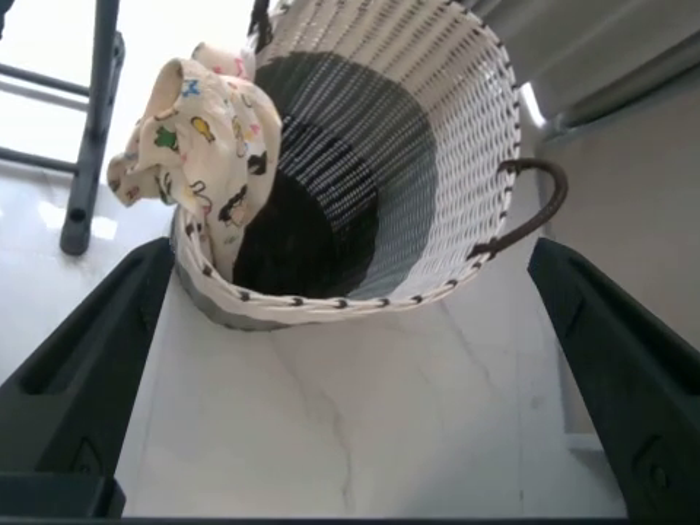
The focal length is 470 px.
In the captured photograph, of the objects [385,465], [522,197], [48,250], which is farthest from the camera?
[522,197]

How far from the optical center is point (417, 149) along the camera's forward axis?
850 mm

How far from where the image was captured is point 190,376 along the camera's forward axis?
857mm

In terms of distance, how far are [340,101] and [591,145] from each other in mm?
911

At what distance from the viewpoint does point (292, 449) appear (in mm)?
924

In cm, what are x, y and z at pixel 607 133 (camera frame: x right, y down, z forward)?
(72.0, -36.4, 138.1)

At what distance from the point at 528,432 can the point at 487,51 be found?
97.6 cm

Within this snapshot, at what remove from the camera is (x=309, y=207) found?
3.272 feet

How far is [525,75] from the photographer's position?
1337mm

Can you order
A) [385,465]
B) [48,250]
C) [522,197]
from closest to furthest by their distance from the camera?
[48,250] < [385,465] < [522,197]

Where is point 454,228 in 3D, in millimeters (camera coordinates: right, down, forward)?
(148, -50, 694)

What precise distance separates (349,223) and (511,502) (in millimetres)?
792

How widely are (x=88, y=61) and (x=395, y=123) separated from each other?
570mm

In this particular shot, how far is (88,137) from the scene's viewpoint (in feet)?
2.55

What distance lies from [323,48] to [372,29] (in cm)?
8.3

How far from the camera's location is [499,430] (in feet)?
4.00

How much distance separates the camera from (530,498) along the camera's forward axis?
3.954 ft

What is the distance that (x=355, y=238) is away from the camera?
0.98 metres

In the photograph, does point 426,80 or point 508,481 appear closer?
point 426,80

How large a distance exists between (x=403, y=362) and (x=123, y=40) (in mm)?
915

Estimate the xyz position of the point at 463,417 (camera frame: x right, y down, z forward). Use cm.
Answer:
(27.2, 37.8, 117.2)

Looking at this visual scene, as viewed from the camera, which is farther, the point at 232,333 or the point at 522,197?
the point at 522,197

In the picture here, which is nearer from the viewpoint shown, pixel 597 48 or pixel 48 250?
pixel 48 250
